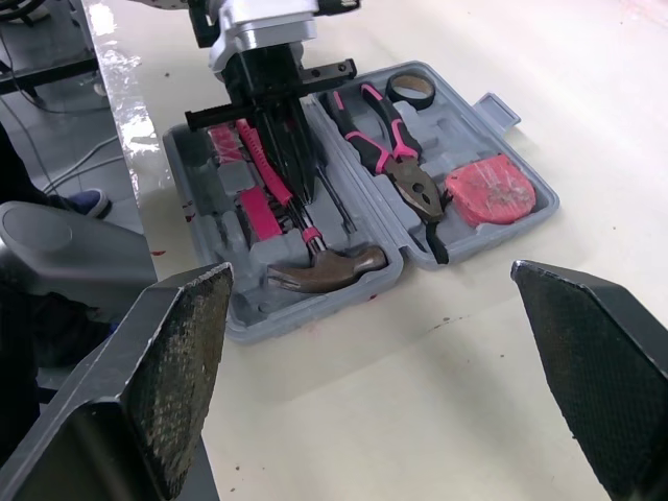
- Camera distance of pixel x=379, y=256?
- Approx. 262 mm
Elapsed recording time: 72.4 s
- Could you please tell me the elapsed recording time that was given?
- The elapsed recording time is 72.4 s.
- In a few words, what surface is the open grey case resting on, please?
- A white tabletop
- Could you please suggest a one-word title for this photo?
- Toolkit
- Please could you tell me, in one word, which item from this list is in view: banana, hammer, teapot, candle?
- Hammer
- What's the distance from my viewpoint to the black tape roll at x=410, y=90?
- Approx. 353 mm
